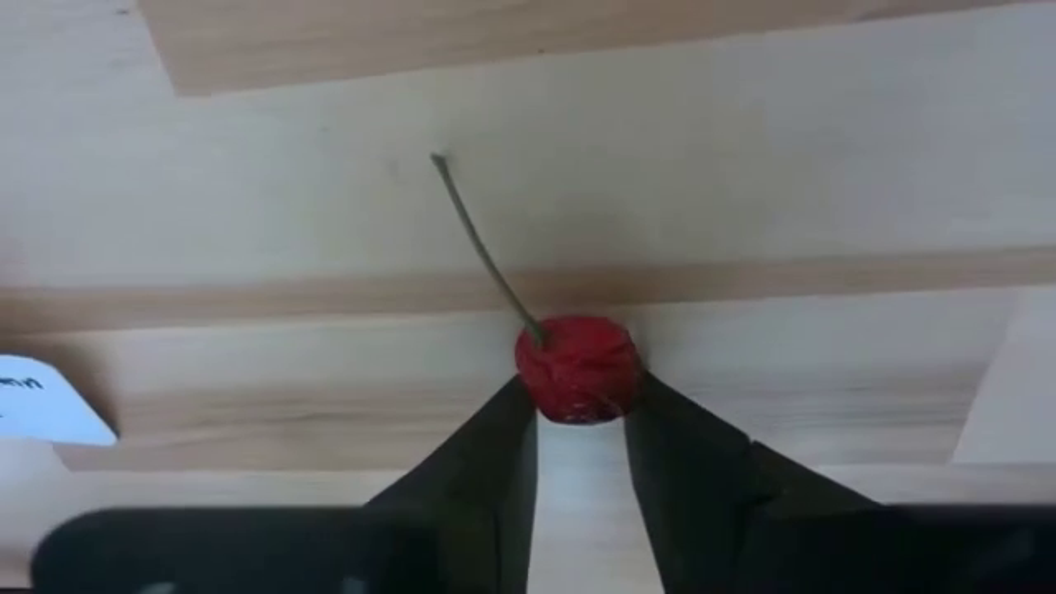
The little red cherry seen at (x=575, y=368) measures 0.021 meters across.
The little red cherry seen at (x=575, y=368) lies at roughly 0.086 meters from the camera.
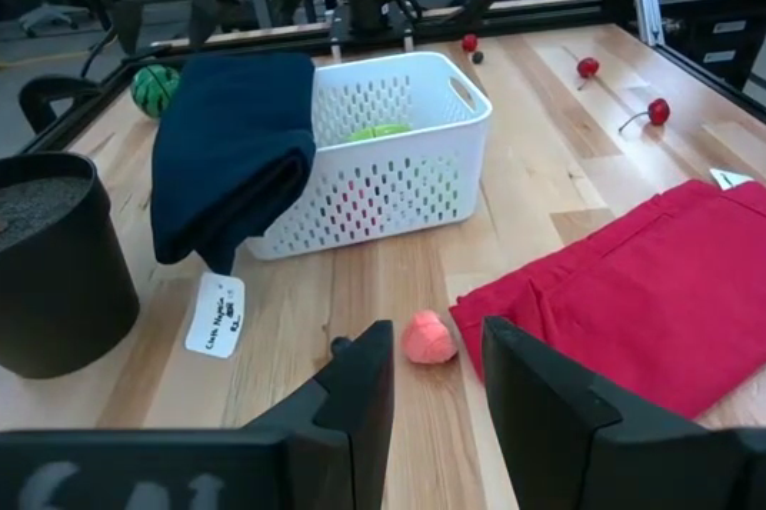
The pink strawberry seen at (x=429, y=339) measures 0.029 meters across.
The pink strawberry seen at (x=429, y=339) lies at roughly 0.255 meters from the camera.
